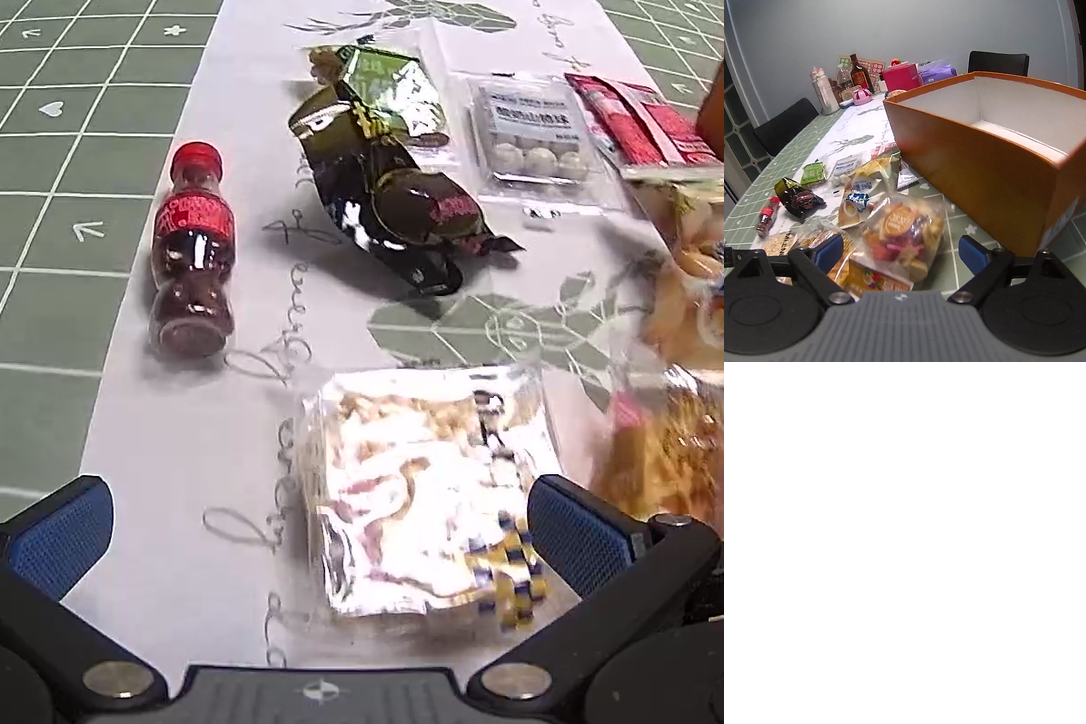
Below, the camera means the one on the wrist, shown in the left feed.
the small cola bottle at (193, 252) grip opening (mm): 30
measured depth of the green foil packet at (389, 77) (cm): 31.3
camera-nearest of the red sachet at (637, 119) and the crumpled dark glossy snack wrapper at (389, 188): crumpled dark glossy snack wrapper
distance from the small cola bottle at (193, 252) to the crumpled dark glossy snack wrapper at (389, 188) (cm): 7.7
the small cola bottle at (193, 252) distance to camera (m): 0.230
